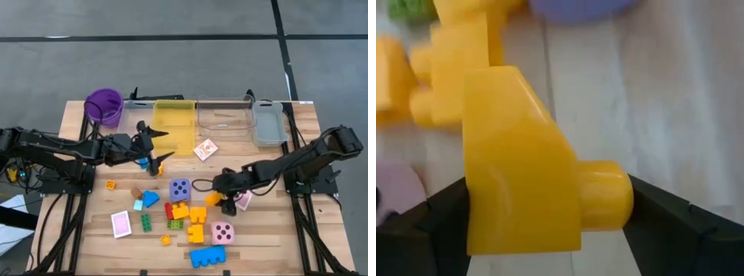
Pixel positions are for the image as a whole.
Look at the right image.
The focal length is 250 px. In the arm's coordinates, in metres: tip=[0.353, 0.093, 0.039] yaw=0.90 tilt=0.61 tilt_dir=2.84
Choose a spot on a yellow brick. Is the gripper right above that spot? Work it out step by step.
Yellow brick: pixel (521, 191)
Going straight down, the gripper lands at: (550, 180)
Gap right in the image ≈ -0.005 m
Gap up in the image ≈ -0.004 m
Image right, in the arm's axes = (cos(yaw), sin(yaw)) = (cos(0.90), sin(0.90)) = (0.622, 0.783)
Image up, in the arm's axes = (-sin(yaw), cos(yaw)) = (-0.783, 0.622)
Move = gap right * image right + gap up * image up = -0.005 * (0.622, 0.783) + (-0.004) * (-0.783, 0.622) = (0.000, -0.006) m
Goal = tip + move = (0.353, 0.093) + (0.000, -0.006) = (0.353, 0.087) m
Distance to move = sqrt(0.000^2 + (-0.006)^2) = 0.006 m
Lined up (within 0.02 m)? 0.006 < 0.02, so yes
